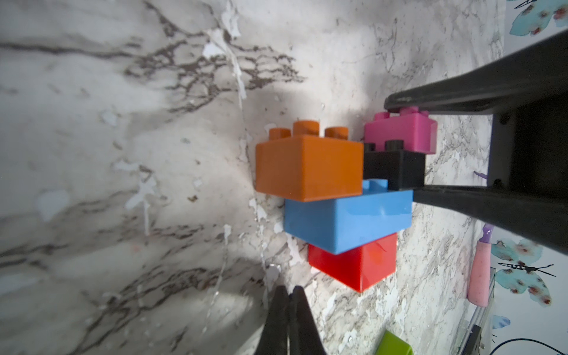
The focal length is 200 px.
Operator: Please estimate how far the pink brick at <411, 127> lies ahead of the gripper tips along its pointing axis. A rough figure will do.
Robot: 4 cm forward.
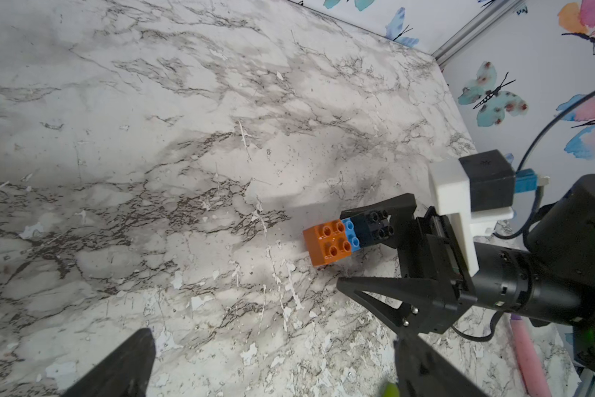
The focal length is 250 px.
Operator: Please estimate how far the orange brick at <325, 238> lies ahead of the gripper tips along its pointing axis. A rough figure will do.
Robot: 12 cm forward.
